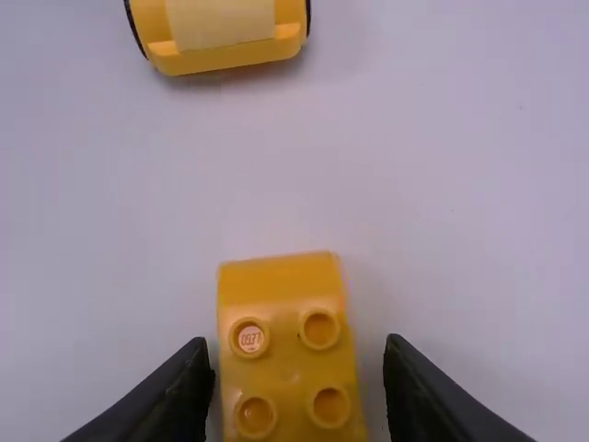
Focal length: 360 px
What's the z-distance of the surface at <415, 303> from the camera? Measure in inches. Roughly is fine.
Approximately 4 inches
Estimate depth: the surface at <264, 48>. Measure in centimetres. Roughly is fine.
Approximately 12 centimetres
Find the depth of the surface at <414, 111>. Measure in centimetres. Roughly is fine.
Approximately 13 centimetres
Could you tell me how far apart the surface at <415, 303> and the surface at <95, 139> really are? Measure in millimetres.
Approximately 122 millimetres
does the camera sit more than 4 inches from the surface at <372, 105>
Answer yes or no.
Yes
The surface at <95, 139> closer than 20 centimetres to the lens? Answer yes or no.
Yes
